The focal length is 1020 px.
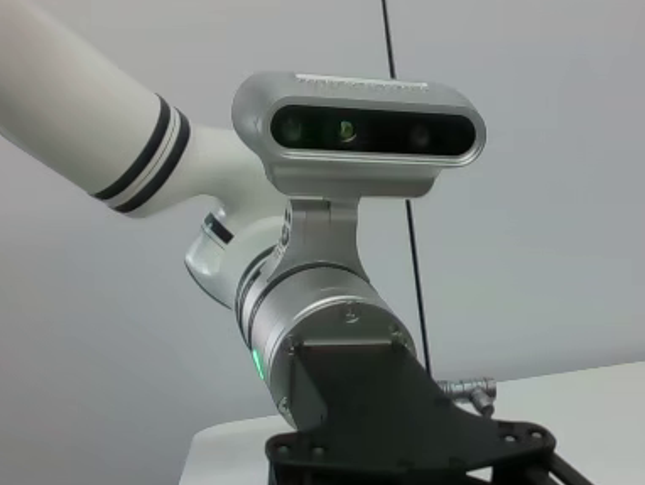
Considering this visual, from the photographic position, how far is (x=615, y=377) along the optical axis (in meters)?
0.795

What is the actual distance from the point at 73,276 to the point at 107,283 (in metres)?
0.027

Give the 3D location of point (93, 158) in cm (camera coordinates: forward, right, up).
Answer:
(51.8, -11.2, 4.1)

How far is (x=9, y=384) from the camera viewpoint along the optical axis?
2.782 ft

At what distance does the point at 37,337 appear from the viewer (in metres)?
0.842

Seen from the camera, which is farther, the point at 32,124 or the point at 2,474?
the point at 2,474

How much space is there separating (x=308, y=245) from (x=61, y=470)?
0.465 m

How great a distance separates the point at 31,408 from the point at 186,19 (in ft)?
1.101

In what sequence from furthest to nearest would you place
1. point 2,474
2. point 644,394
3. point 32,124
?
1. point 2,474
2. point 644,394
3. point 32,124

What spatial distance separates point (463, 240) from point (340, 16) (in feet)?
0.658

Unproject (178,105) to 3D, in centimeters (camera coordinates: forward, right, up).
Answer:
(80.9, -11.1, 10.5)

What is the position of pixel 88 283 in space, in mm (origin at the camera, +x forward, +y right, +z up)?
(834, -185, -33)

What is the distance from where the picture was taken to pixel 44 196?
82.5 centimetres

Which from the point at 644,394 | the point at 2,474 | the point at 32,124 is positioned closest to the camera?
the point at 32,124

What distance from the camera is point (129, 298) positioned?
83.5cm

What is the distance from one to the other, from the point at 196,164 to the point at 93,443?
383 mm

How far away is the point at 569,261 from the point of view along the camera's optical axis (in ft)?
2.708

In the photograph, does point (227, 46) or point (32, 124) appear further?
point (227, 46)

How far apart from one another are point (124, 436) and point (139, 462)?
25 mm

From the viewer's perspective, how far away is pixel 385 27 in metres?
0.800

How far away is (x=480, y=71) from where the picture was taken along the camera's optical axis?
80.4 centimetres

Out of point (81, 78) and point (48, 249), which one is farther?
point (48, 249)

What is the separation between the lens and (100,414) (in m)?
0.849
